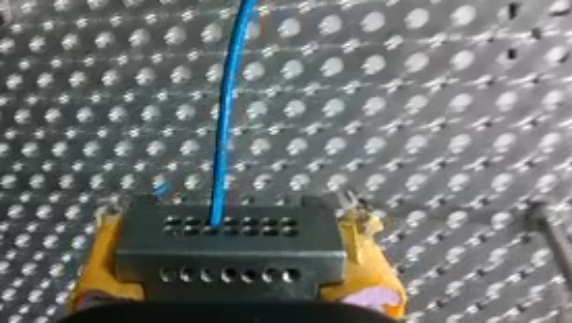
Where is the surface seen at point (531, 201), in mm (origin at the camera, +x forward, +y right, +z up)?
(320, 120, -20)

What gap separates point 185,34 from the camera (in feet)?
1.062

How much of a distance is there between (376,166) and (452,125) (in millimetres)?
42

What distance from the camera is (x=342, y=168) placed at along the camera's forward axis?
330 millimetres

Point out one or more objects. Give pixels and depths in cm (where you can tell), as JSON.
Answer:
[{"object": "blue cable", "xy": [231, 79]}, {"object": "grey connector", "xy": [226, 255], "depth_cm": 11.4}]

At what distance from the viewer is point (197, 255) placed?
0.113m

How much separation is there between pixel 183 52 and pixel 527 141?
6.91 inches

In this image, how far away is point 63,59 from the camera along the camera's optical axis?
341 millimetres

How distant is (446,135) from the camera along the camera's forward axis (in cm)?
31.7

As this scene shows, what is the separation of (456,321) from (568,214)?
0.263 ft

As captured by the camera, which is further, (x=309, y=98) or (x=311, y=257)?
(x=309, y=98)

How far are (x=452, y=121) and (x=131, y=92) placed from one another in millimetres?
168

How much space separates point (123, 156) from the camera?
349 millimetres

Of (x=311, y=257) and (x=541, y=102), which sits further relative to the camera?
(x=541, y=102)

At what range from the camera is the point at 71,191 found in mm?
363

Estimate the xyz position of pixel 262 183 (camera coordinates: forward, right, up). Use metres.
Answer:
(0.340, -0.013, -0.012)

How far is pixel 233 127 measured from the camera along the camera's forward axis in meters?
0.333
